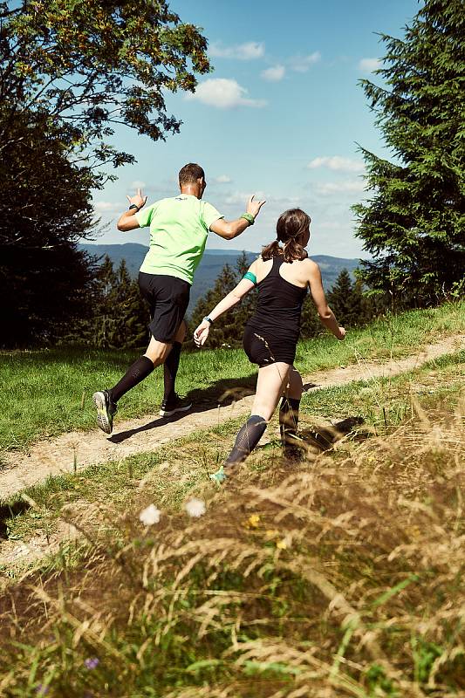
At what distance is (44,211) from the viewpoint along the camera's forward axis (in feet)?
63.7

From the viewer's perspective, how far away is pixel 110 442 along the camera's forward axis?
6.07m

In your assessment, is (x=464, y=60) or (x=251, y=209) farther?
(x=464, y=60)

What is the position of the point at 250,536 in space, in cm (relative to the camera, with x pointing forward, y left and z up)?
(231, -8, -77)

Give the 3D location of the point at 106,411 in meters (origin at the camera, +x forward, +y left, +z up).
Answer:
(5.79, 1.29, -0.64)

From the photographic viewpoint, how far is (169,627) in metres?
1.98

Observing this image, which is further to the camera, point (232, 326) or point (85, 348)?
point (232, 326)

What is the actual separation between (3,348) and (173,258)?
32.1 feet

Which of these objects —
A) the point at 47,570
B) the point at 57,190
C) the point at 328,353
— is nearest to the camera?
the point at 47,570

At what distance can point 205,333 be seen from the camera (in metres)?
4.32

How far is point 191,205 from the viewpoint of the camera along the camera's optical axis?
19.0ft

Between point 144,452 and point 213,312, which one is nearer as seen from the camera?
point 213,312

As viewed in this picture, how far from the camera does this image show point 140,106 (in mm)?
13789

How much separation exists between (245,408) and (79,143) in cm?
914

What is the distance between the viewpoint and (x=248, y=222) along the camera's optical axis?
5.32m

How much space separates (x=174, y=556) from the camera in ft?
7.96

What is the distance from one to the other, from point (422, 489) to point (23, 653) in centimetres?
186

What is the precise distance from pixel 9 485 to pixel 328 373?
490 cm

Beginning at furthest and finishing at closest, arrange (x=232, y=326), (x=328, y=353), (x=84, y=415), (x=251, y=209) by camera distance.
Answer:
(x=232, y=326)
(x=328, y=353)
(x=84, y=415)
(x=251, y=209)

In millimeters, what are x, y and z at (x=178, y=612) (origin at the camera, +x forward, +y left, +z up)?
(2010, 193, -943)

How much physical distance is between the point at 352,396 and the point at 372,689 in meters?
5.12

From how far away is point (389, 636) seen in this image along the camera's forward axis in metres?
1.74

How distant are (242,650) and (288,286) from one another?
8.67ft
